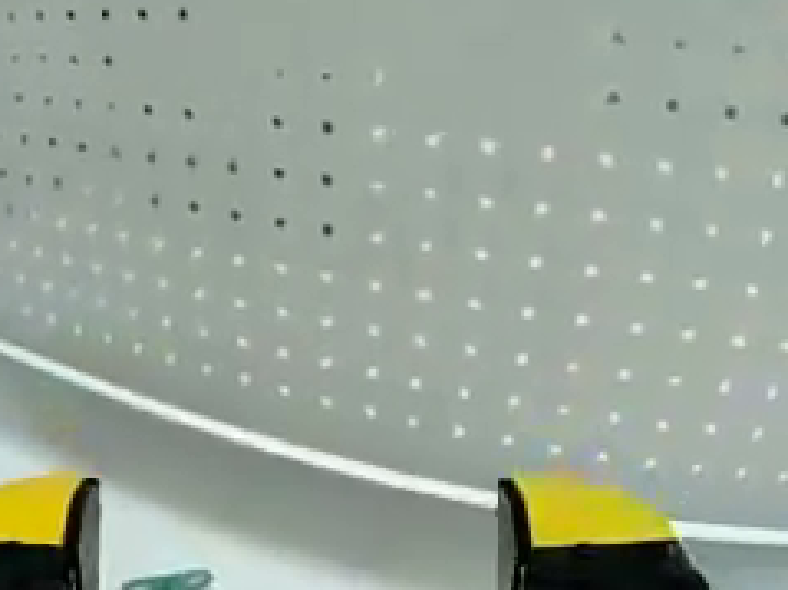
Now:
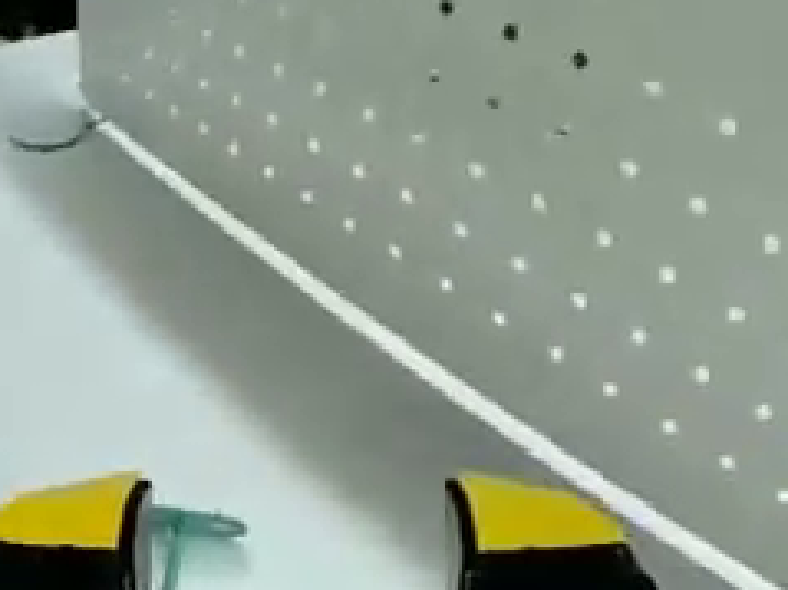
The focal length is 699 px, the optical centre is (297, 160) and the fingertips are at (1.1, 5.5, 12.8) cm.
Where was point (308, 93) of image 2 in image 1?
[158, 287]
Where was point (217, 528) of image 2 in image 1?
[192, 582]
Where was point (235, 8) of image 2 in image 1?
[88, 237]
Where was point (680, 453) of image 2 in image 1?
[565, 461]
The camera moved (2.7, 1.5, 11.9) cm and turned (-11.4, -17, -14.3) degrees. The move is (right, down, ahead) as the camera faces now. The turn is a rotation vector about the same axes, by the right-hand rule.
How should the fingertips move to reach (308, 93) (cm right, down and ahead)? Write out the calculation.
In image 1: (158, 287)
Lens distortion: too large to triangulate
Estimated depth ≈ 29.1 cm
Right of the camera = (x − centre x) × depth / focal length = (308 − 297) × 29.1 / 699 = 0.5 cm
Down from the camera = (y − centre y) × depth / focal length = (93 − 160) × 29.1 / 699 = -2.8 cm
Offset = (right, down, depth) − fingertips = (0.5, -2.8, 29.1) − (1.1, 5.5, 12.8) = (-0.6, -8.3, 16.3) cm
Between the fingers? no
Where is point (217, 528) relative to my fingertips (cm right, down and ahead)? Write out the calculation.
In image 1: (192, 582)
Lens distortion: too large to triangulate
Estimated depth ≈ 20.2 cm
Right of the camera ≈ -2.6 cm
Down from the camera ≈ 11.9 cm
Offset = (right, down, depth) − fingertips = (-2.6, 11.9, 20.2) − (1.1, 5.5, 12.8) = (-3.7, 6.4, 7.4) cm
Between the fingers? no
